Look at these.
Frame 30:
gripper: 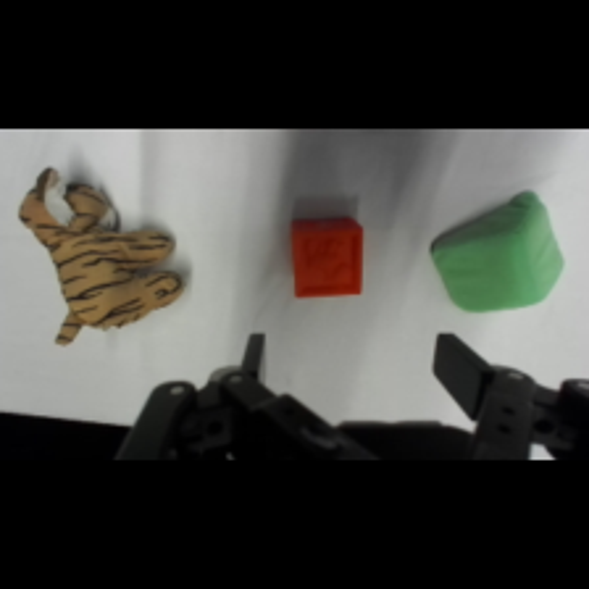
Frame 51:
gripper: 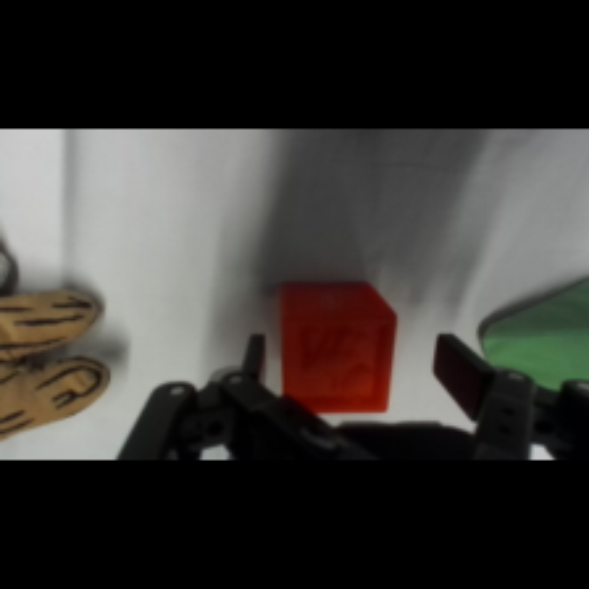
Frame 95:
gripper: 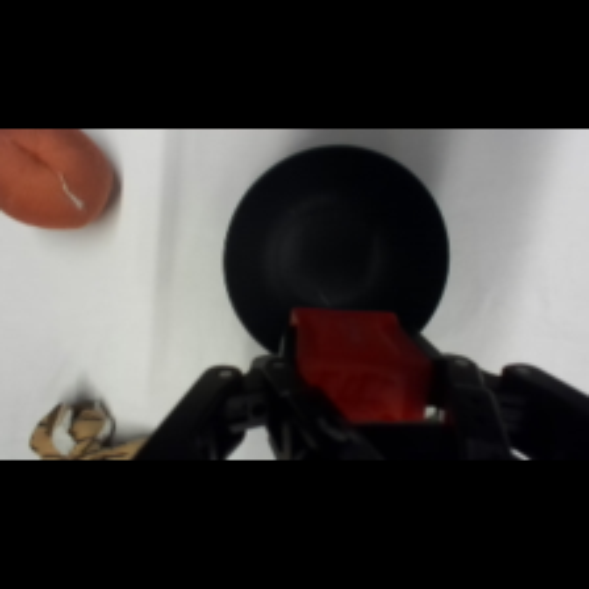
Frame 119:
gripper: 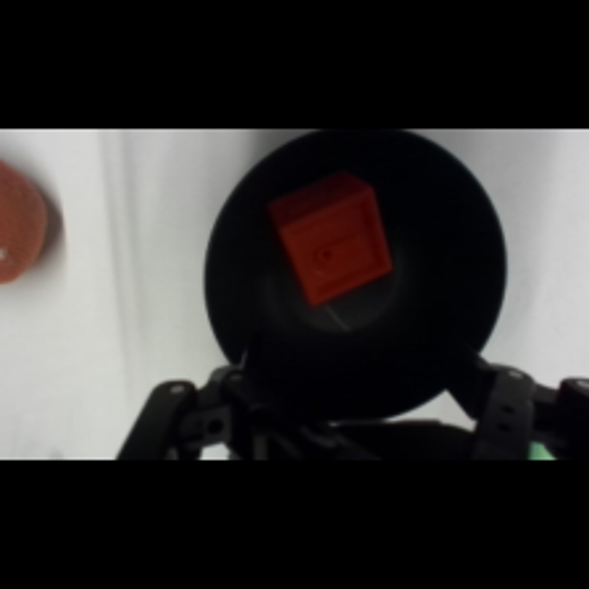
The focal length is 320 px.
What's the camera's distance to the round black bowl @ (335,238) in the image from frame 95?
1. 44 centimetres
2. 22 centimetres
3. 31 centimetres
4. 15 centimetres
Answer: 3.
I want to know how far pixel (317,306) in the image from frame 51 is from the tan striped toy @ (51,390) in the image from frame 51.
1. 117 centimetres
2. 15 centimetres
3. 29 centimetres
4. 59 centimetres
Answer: 2.
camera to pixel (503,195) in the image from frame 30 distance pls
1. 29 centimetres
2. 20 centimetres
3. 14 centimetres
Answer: 1.
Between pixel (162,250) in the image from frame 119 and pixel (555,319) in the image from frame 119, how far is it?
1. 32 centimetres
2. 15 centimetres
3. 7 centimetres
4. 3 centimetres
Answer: 1.
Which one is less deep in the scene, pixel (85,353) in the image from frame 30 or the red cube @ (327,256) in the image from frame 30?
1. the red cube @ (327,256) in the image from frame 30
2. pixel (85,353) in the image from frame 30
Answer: 1.
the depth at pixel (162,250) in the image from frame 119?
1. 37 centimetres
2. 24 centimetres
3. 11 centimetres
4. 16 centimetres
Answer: 2.
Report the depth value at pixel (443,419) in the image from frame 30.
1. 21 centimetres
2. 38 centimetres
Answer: 2.
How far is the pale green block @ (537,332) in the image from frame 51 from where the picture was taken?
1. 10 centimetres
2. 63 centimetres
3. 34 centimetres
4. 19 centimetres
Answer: 4.
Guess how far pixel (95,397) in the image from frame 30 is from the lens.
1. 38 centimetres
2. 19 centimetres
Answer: 1.
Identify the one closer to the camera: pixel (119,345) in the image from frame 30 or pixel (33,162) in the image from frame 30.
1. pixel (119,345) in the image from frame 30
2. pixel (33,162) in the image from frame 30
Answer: 2.
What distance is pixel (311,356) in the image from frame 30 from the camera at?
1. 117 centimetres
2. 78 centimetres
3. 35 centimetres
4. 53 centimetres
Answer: 3.
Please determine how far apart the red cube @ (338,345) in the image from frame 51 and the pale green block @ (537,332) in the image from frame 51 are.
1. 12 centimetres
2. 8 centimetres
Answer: 1.
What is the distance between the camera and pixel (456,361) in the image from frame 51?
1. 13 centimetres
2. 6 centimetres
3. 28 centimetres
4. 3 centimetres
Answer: 1.
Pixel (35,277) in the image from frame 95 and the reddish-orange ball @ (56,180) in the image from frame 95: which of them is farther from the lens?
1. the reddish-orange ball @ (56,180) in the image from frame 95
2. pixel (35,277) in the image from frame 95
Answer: 2.
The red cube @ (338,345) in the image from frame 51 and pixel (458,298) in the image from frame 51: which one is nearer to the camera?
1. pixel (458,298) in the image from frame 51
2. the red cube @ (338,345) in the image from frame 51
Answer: 2.
